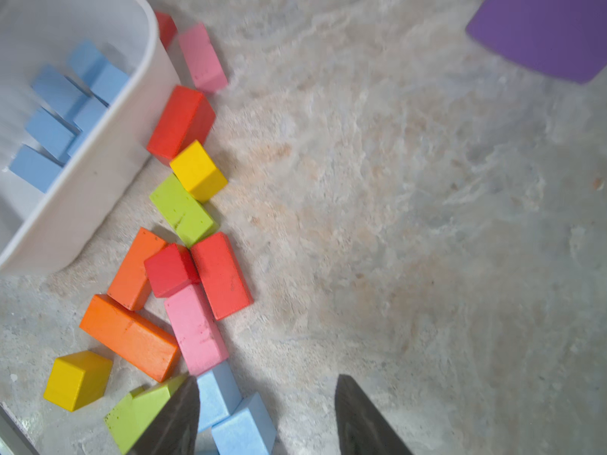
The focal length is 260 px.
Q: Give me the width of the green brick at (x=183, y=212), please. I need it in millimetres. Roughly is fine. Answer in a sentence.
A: The green brick at (x=183, y=212) is approximately 30 millimeters in width.
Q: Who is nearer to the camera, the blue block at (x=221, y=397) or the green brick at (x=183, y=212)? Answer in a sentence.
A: Of the blue block at (x=221, y=397) and the green brick at (x=183, y=212), the one in front from the camera's view is the blue block.
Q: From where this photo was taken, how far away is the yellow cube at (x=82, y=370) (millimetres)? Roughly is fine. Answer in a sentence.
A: The distance between the lens and the yellow cube at (x=82, y=370) is 196 millimeters.
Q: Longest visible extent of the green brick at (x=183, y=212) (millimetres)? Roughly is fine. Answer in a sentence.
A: The maximum extent of the green brick at (x=183, y=212) is roughly 63 millimeters.
